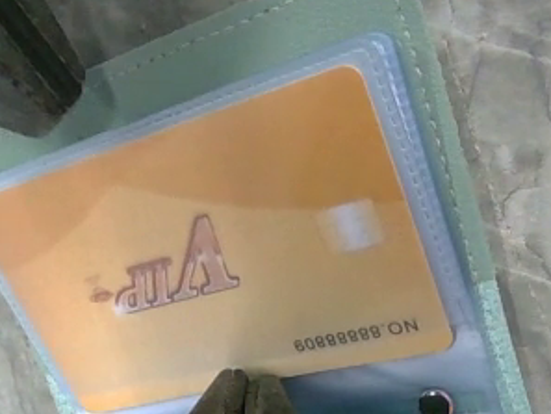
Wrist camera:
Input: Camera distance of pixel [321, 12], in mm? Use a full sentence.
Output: The estimated depth of pixel [321, 12] from the camera is 133 millimetres.
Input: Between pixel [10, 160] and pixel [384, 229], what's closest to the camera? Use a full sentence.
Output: For pixel [10, 160] versus pixel [384, 229], closer to the camera is pixel [384, 229].
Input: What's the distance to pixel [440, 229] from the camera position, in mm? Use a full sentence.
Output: From the lens, pixel [440, 229] is about 128 millimetres away.
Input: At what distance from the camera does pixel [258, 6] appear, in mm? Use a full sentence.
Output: In camera coordinates, pixel [258, 6] has a depth of 137 millimetres.
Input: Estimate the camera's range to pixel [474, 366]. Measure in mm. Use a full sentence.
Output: Looking through the camera, pixel [474, 366] is about 131 millimetres away.
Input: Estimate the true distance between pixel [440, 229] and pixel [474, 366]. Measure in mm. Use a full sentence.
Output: The actual distance between pixel [440, 229] and pixel [474, 366] is close to 26 millimetres.
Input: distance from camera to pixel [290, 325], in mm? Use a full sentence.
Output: Pixel [290, 325] lies at roughly 138 millimetres from the camera.
